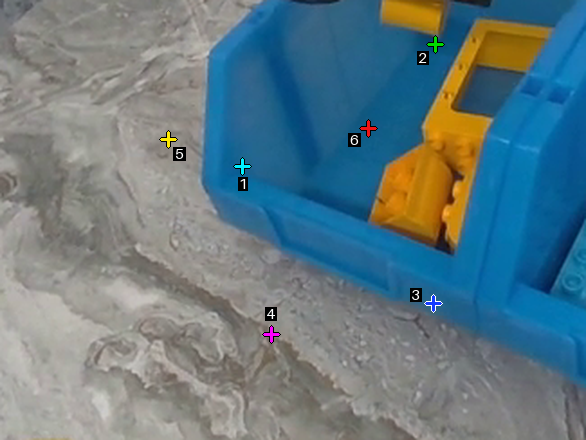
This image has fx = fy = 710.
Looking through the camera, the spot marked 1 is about 36.2 centimeters away.
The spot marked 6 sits 42.9 centimeters from the camera.
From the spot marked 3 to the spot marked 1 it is 12.1 centimeters.
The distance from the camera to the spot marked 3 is 31.0 centimeters.
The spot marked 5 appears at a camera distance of 47.3 centimeters.
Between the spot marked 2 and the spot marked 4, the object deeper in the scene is the spot marked 2.
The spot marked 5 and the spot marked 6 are 13.7 centimeters apart.
